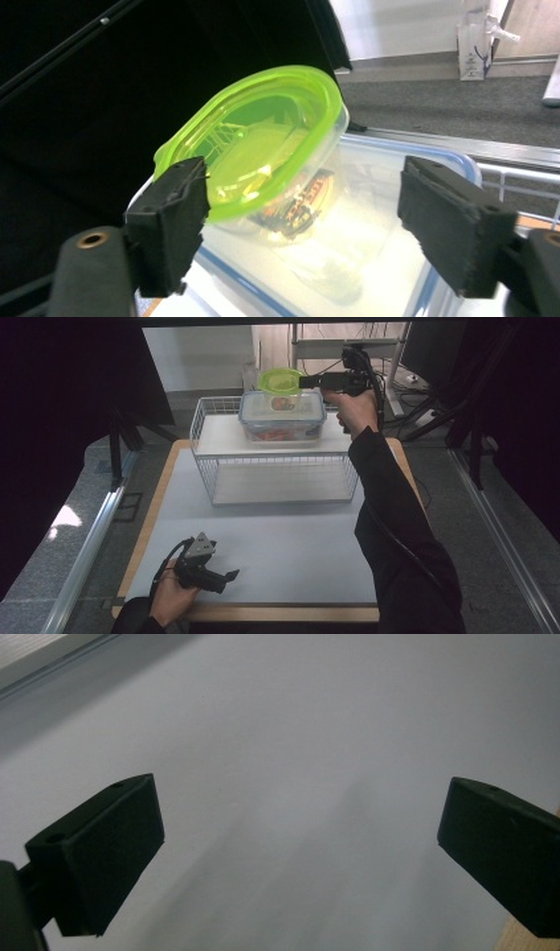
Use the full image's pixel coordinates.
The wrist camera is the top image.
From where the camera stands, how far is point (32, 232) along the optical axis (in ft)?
3.19

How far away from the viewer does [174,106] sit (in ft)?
3.94

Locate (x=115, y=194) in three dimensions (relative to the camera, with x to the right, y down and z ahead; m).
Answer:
(-0.654, 0.147, 1.140)

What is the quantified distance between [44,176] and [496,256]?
49.32 inches

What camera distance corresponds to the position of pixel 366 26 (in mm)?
1607

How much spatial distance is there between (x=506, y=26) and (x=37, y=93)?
1.96 meters

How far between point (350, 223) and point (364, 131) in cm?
138.2

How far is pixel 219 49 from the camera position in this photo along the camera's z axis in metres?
1.22

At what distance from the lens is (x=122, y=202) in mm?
1161

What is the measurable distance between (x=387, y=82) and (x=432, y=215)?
170.5cm

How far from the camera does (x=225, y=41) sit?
122.3cm

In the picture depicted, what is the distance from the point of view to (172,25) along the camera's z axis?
1097mm

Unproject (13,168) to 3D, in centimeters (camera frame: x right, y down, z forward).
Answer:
(-85.8, 3.3, 92.2)

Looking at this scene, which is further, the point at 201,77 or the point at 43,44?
the point at 201,77

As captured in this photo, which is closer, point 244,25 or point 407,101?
point 244,25

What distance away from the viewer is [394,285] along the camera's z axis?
0.13 m

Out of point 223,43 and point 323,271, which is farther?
point 223,43
